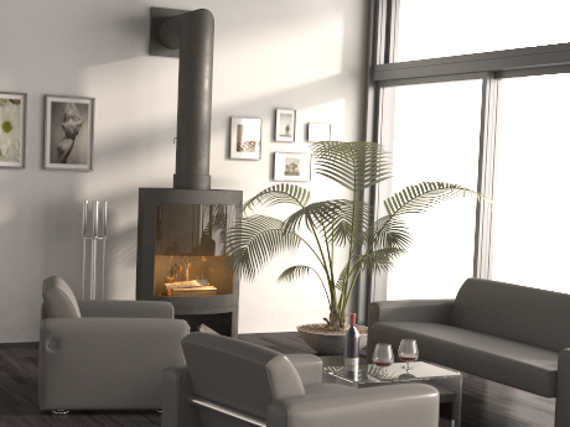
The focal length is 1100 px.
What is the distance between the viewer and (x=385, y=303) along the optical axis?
7517 mm

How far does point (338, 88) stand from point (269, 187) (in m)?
1.30

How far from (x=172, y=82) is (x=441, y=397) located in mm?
4055

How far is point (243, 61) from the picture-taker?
30.2 ft

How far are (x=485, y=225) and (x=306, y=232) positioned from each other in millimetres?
1794

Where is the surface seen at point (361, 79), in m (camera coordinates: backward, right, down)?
(-9.75, 0.67, -1.18)

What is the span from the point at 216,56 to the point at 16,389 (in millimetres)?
3508

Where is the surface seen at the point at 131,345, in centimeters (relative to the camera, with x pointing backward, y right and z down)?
(-619, -87, 75)

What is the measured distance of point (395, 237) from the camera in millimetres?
7974

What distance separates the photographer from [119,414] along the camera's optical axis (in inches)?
246

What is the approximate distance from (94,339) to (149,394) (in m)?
0.44

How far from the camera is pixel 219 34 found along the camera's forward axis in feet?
29.9

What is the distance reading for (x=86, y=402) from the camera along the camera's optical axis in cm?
616

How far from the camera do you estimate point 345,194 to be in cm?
974

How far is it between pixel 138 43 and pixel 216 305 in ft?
7.17

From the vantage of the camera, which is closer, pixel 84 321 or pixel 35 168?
pixel 84 321

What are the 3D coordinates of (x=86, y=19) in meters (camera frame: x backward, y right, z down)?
(-8.59, -1.55, -1.52)

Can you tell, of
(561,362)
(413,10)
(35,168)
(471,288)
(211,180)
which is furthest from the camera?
(413,10)

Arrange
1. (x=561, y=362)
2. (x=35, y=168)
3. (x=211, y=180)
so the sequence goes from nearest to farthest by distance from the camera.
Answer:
(x=561, y=362) < (x=35, y=168) < (x=211, y=180)

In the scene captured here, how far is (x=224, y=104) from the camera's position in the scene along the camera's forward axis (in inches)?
361

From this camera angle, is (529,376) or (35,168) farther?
(35,168)

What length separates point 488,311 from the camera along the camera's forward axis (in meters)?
7.37

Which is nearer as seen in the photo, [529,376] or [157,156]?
[529,376]
